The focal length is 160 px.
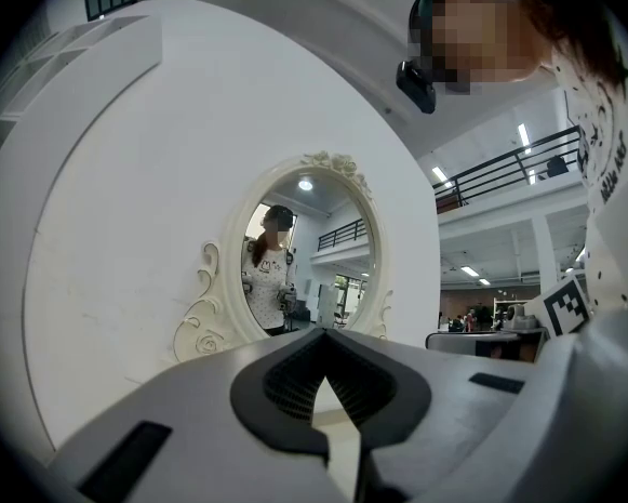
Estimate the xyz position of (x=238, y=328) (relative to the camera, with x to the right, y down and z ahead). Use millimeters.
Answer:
(-175, 175, 341)

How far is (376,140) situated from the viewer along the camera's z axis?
2.541 feet

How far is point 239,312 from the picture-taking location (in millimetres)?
346

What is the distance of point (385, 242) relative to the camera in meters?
0.58

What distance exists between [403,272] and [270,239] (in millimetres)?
578

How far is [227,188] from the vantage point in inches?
16.18

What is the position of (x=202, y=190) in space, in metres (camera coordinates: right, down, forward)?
(-0.302, -0.162, 0.384)

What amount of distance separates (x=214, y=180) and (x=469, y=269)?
6.32m

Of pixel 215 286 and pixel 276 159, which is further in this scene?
pixel 276 159

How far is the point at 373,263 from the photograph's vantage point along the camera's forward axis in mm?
585

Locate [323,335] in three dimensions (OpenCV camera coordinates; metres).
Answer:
(0.006, 0.055, 0.099)

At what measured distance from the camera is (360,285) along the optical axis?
0.56 metres

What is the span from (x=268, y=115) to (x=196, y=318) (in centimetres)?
67.5

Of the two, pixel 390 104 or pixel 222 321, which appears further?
pixel 390 104

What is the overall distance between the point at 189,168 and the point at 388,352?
0.57 m

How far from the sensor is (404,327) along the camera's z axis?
618 millimetres

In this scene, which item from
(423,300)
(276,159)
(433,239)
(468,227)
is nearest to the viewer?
(276,159)

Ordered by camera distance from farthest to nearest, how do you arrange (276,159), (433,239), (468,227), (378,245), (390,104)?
1. (390,104)
2. (468,227)
3. (433,239)
4. (378,245)
5. (276,159)

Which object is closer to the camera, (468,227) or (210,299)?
(210,299)

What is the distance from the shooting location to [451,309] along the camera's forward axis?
532.1 centimetres

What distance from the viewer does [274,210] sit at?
45.2 centimetres

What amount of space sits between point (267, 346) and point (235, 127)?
625mm

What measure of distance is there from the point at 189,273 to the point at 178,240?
0.09 m
